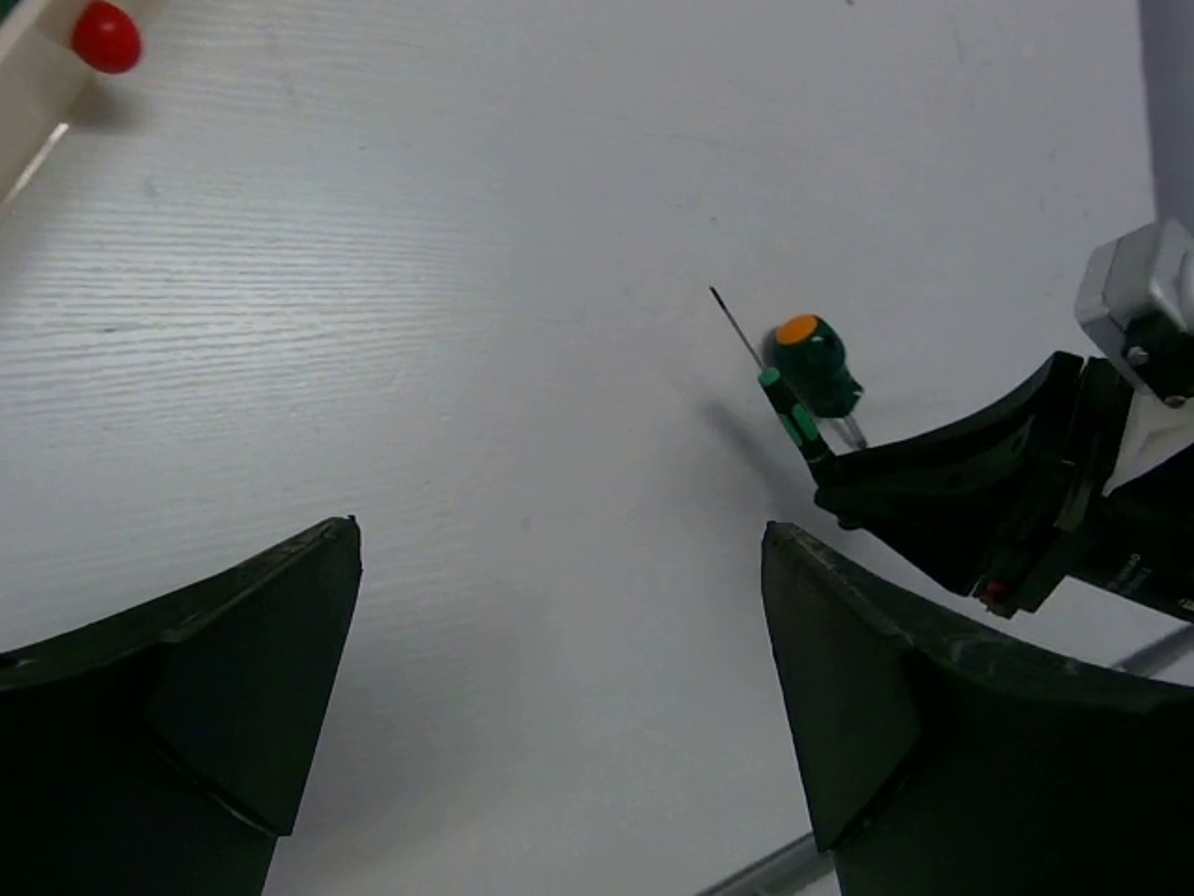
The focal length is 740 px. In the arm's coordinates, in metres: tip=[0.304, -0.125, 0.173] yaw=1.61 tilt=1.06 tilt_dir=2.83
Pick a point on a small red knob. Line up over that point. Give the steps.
Small red knob: at (105, 34)
Spot straight below the gripper: (357, 524)
Error right in the image ≈ -0.088 m
Error up in the image ≈ 0.145 m
Image right, in the arm's axes = (cos(yaw), sin(yaw)) = (cos(1.61), sin(1.61)) = (-0.039, 0.999)
Image up, in the arm's axes = (-sin(yaw), cos(yaw)) = (-0.999, -0.039)
Move = error right × image right + error up × image up = -0.088 × (-0.039, 0.999) + 0.145 × (-0.999, -0.039) = (-0.141, -0.094) m
New position = tip + move = (0.304, -0.125) + (-0.141, -0.094) = (0.163, -0.219) m
Distance to move = √((-0.141)² + (-0.094)²) = 0.169 m
Lined up before the move (within 0.02 m)? 0.169 ≥ 0.02, so no
